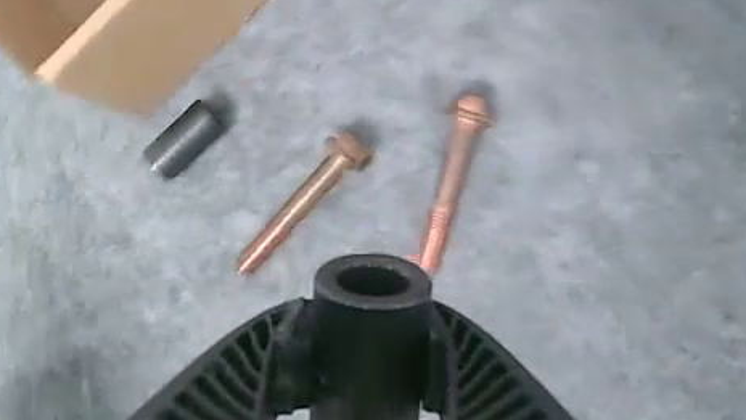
Input: How far does the camera sit from the black sleeve near (367, 395) in inches?
Output: ~5 inches
Input: Checking: how far is the loose sleeve near (185, 139) from my camera right now in inches?
Output: ~12 inches
Input: Exceeds 1.3 inches in width: the loose sleeve near (185, 139)? True or false?
Output: False
